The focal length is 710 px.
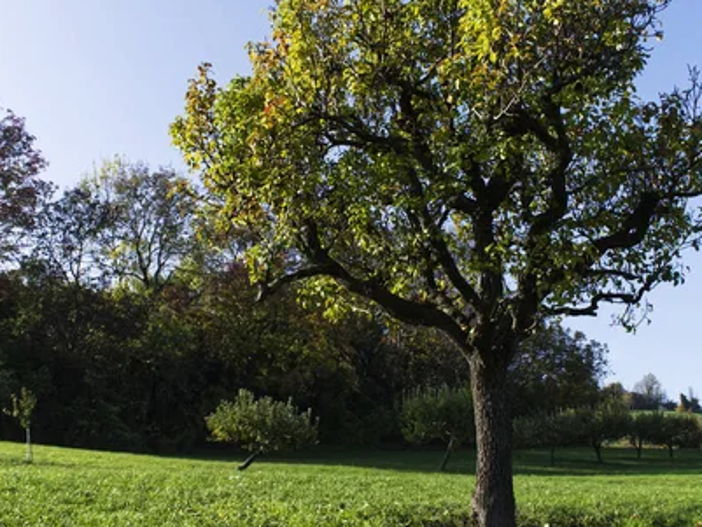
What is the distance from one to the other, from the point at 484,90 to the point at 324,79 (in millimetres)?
1950

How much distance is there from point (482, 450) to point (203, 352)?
24433mm

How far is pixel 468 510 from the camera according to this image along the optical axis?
9185 mm

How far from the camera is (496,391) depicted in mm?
8432

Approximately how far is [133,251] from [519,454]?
835 inches

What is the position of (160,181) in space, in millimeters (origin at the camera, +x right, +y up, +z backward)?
(-9346, 4028, -33986)

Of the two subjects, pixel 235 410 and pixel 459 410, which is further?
pixel 459 410

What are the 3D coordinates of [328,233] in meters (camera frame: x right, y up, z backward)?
(-0.29, 0.37, -8.86)

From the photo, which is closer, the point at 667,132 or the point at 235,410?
the point at 667,132

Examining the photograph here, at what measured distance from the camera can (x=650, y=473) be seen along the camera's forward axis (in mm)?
25205

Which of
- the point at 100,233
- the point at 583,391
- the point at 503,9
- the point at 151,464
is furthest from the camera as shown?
the point at 583,391

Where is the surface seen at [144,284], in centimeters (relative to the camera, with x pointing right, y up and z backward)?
(-1015, -103, -3417)

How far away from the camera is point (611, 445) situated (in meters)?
45.8

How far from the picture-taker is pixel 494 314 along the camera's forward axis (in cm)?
832

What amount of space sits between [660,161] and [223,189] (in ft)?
16.8

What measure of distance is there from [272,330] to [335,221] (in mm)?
22964

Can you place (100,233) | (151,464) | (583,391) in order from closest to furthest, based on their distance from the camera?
(151,464)
(100,233)
(583,391)

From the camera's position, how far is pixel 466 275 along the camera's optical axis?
382 inches

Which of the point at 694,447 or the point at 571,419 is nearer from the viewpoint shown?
the point at 571,419

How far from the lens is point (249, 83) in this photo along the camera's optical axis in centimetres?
937

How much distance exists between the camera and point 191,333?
29447 mm

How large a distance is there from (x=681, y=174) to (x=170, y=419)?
2626 cm

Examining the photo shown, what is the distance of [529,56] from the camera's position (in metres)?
7.58
